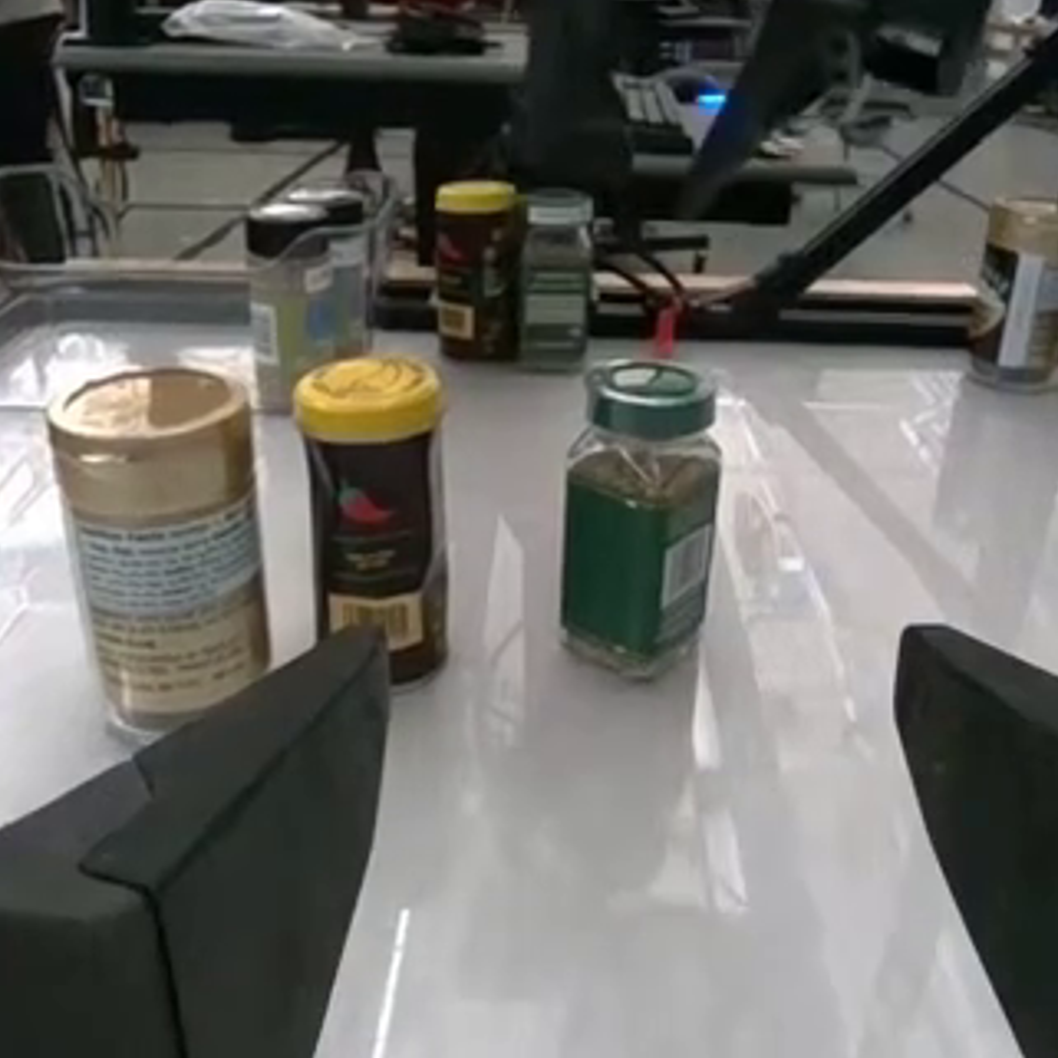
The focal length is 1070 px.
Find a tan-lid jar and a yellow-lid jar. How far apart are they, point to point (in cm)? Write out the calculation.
Tan-lid jar: pixel (159, 548), depth ≈ 31.4 cm
Yellow-lid jar: pixel (370, 519), depth ≈ 34.9 cm
Gap across the image ≈ 5.7 cm
Depth gap = 34.9 - 31.4 = 3.5 cm
Straight-line distance = √(gap across the image² + depth gap²) = √(5.7² + 3.5²) = 6.7 cm
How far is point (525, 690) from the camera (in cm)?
38.3
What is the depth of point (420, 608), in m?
0.37
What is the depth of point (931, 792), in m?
0.10
